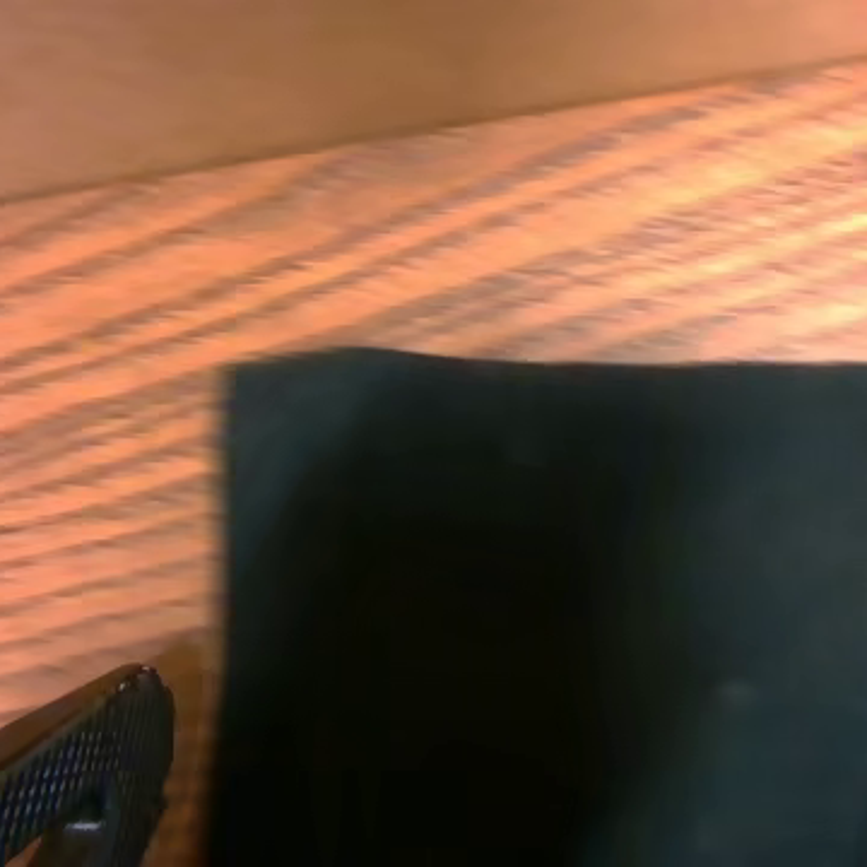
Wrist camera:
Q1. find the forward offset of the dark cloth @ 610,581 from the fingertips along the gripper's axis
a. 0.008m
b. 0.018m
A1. b. 0.018m

